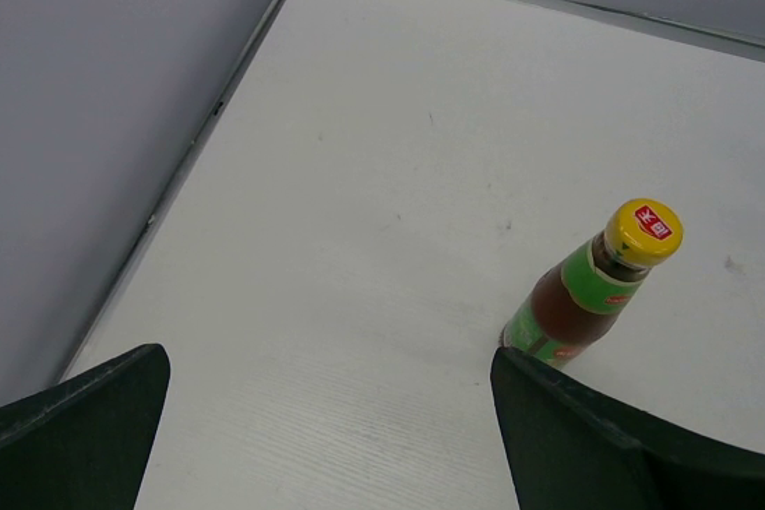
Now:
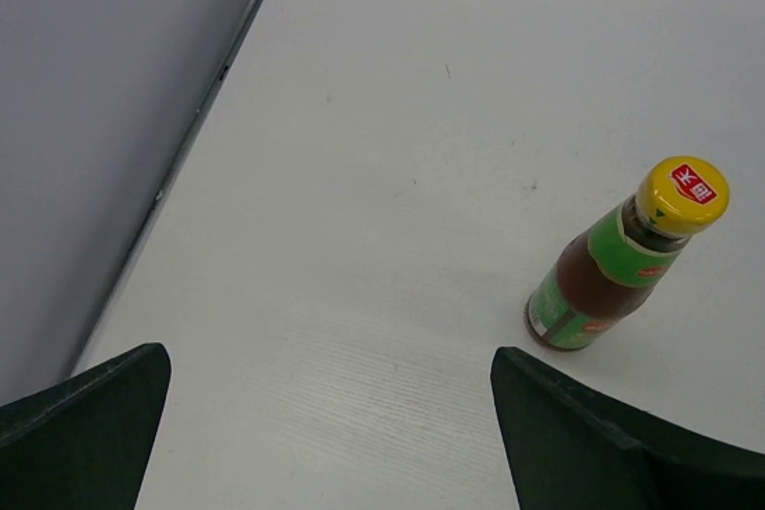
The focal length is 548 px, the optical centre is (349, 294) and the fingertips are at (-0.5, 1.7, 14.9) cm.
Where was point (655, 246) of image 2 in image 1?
[620, 276]
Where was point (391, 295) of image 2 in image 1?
[375, 321]
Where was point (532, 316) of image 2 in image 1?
[507, 343]
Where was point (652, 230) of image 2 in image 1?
[618, 261]
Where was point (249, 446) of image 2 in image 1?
[234, 461]
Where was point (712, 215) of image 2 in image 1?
[668, 250]
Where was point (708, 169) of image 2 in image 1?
[665, 211]
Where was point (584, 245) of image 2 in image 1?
[557, 275]
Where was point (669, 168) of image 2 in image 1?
[632, 208]
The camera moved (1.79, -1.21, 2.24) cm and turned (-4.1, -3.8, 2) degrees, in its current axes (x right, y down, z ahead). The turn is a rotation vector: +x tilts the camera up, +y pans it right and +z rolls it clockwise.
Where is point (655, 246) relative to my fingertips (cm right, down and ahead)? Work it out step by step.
In image 1: (620, 276)
Lens distortion: small
Corrected for the turn = (620, 276) rotated by (4.1, 3.8, -2) degrees = (667, 225)
Parallax in y = 225 - 246 = -21 px
Pixels from centre = 225 - 294 = -69 px
Depth = (focal length * move down - pixels from centre * move ahead) / parallax = (548 * (-1.21) - (-69) * 2.24) / (-21) = (-663.08 - (-154.56)) / (-21) = -508.52 / (-21) = 24.2 cm
Right of the camera ≈ 13.7 cm
Down from the camera ≈ -2.2 cm
Offset = (right, down, depth) - fingertips = (13.7, -2.2, 24.2) - (-0.5, 1.7, 14.9) = (14.2, -3.9, 9.3) cm
Would closing now pinch that exact spot? no
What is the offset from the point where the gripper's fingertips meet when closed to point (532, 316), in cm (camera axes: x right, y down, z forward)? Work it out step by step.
In image 1: (507, 343)
Lens distortion: small
Corrected for the turn = (507, 343) rotated by (4.1, 3.8, -2) degrees = (548, 298)
Parallax in y = 298 - 316 = -18 px
Pixels from centre = 298 - 294 = 4 px
Depth = (focal length * move down - pixels from centre * move ahead) / parallax = (548 * (-1.21) - 4 * 2.24) / (-18) = (-663.08 - 8.96) / (-18) = -672.04 / (-18) = 37.3 cm
Right of the camera = (x - centre x) * depth / focal length = (532 - 349) * 37.3 / 548 = 12.5 cm
Down from the camera = (y - centre y) * depth / focal length = (316 - 294) * 37.3 / 548 = 1.5 cm
Offset = (right, down, depth) - fingertips = (12.5, 1.5, 37.3) - (-0.5, 1.7, 14.9) = (13.0, -0.2, 22.4) cm
Would closing now pinch that exact spot? no
